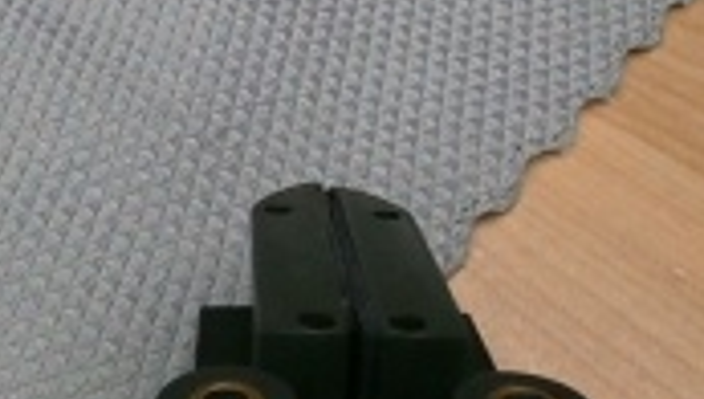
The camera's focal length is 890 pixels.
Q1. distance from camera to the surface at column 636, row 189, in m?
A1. approximately 0.129m

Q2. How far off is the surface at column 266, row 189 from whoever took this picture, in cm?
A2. approximately 11.2cm

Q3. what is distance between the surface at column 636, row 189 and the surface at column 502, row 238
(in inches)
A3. approximately 0.8in

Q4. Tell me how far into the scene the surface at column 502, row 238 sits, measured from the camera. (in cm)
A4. approximately 12.3cm

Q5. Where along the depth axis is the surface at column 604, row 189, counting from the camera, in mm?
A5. approximately 129mm

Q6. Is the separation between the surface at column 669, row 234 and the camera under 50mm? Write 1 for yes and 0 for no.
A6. 0

